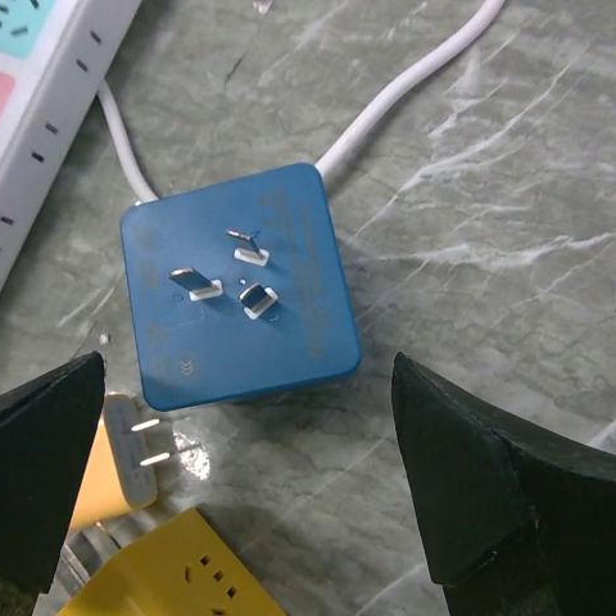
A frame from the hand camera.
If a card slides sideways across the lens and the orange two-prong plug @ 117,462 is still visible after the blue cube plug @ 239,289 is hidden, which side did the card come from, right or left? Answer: right
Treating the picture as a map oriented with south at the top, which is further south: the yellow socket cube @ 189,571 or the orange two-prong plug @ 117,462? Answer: the orange two-prong plug
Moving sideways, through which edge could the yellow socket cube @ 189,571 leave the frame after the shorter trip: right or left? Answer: left
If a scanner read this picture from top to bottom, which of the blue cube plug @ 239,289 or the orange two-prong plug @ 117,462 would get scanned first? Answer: the blue cube plug
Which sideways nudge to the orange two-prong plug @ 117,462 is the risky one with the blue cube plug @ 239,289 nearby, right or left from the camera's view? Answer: right
